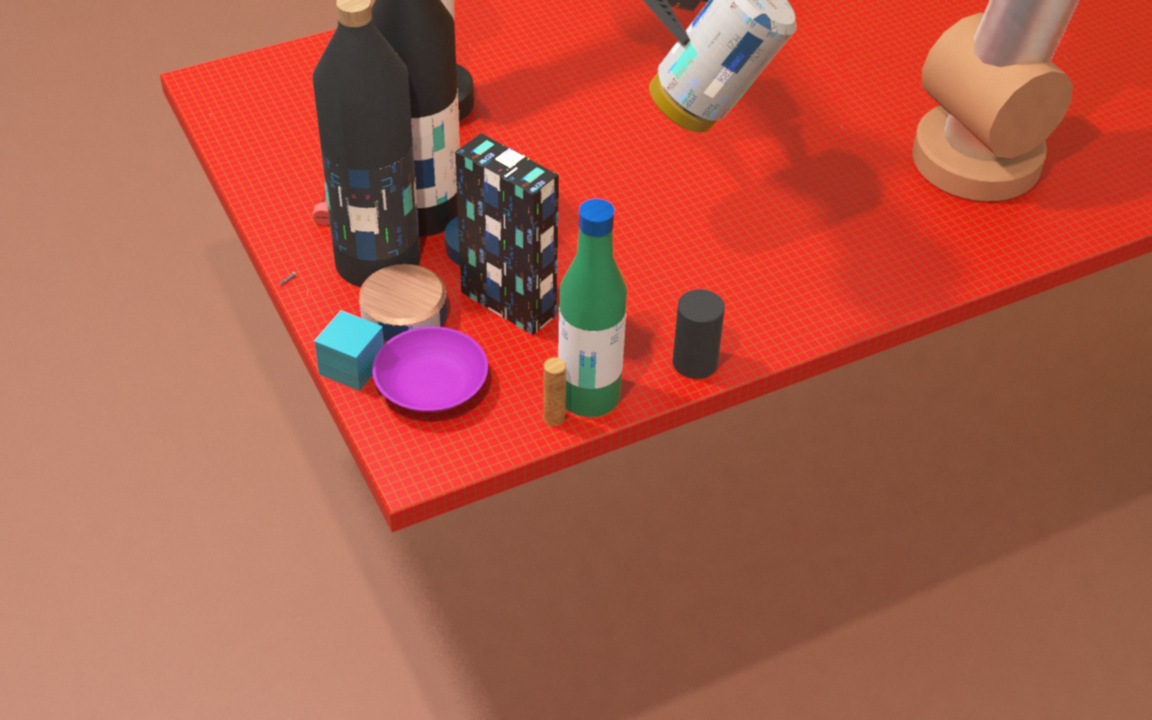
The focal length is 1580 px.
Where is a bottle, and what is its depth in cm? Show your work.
Position in the image: (593, 316)
Edge pixels: (560, 306), (626, 309)
Apparent size = √((626 - 560)² + (309 - 306)²) = 66 px
Real size ≈ 5.8 cm
Distance = focal length · real size / apparent size = 1580 · 5.8 / 66 = 138.8 cm
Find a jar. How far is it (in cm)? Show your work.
Position in the image: (720, 59)
Edge pixels: (689, 27), (753, 81)
Apparent size = √((753 - 689)² + (81 - 27)²) = 84 px
Real size ≈ 7.0 cm
Distance = focal length · real size / apparent size = 1580 · 7.0 / 84 = 131.7 cm
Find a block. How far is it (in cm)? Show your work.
Position in the image: (348, 349)
Edge pixels: (334, 380), (359, 318)
Apparent size = √((359 - 334)² + (380 - 318)²) = 67 px
Real size ≈ 6.3 cm
Distance = focal length · real size / apparent size = 1580 · 6.3 / 67 = 148.6 cm
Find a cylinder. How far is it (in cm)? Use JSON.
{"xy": [554, 391], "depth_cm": 144.5}
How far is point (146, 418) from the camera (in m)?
2.55
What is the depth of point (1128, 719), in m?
2.20
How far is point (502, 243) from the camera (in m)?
1.50
